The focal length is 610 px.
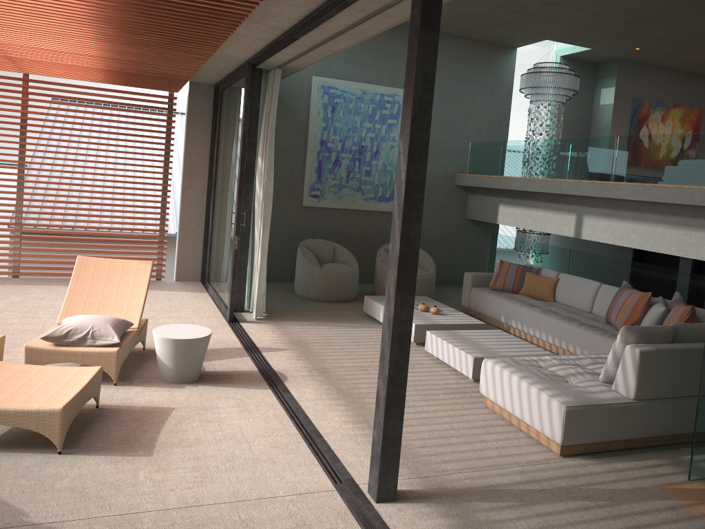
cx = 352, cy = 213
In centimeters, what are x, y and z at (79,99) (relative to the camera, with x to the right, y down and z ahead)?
(-380, -158, 847)

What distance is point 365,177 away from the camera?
32.8 feet

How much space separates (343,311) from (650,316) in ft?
11.9

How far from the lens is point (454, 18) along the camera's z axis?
9.29m

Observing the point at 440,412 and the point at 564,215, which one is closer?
the point at 440,412

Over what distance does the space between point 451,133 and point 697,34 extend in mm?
3936

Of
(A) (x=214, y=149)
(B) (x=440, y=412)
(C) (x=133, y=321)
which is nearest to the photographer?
(B) (x=440, y=412)

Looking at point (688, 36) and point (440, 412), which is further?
point (688, 36)

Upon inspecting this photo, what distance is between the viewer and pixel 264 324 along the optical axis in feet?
22.7

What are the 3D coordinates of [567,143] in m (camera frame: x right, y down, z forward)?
(2.95, -0.96, 8.33)

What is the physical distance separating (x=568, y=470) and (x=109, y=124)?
1443cm

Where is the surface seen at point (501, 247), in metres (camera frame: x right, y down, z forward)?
(2.60, 0.60, 10.61)

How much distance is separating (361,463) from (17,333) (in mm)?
3919

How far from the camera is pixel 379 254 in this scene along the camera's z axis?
912 centimetres

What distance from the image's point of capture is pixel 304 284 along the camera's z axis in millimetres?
8494

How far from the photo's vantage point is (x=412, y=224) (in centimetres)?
325

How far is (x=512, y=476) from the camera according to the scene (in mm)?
3775

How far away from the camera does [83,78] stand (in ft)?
26.8

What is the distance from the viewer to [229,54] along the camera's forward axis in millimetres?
6525

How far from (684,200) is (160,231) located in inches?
270

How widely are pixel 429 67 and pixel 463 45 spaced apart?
773 centimetres

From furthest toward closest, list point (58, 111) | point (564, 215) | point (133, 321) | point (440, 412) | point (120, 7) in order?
point (58, 111)
point (564, 215)
point (133, 321)
point (440, 412)
point (120, 7)

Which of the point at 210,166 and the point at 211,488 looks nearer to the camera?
the point at 211,488
